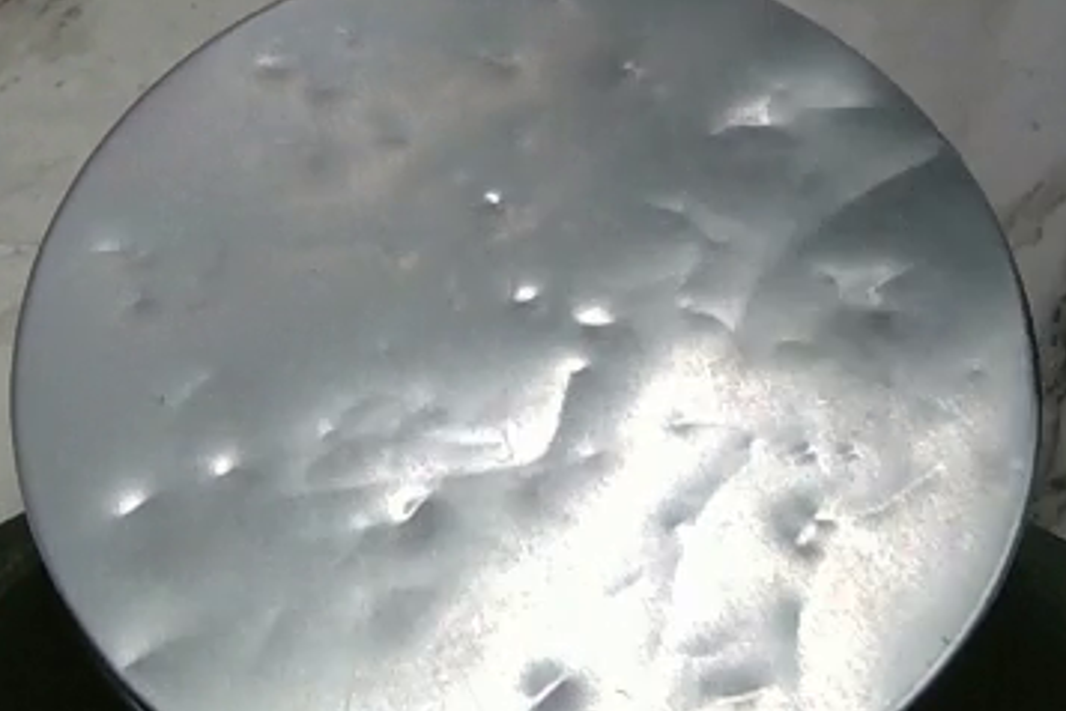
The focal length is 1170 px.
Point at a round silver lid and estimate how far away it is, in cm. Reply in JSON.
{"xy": [530, 371], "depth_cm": 9.0}
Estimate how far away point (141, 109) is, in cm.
10.1
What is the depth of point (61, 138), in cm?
17.8
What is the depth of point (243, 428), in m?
0.087
